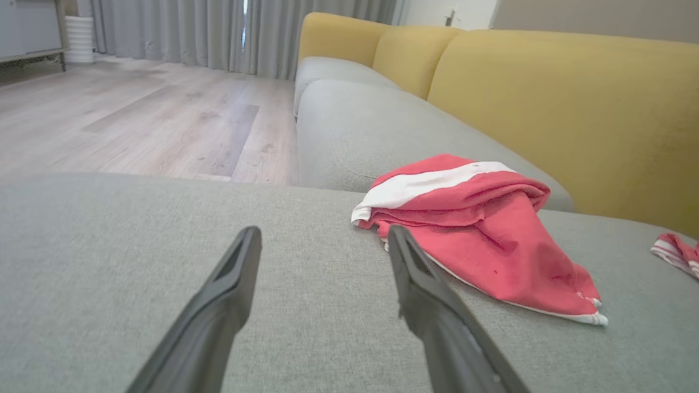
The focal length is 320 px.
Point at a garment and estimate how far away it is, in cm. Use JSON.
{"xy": [466, 204], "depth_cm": 30.6}
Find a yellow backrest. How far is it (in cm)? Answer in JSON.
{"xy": [614, 109], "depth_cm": 66.7}
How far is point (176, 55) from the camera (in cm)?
321.2
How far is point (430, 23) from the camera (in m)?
2.310
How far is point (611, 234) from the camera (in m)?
0.439
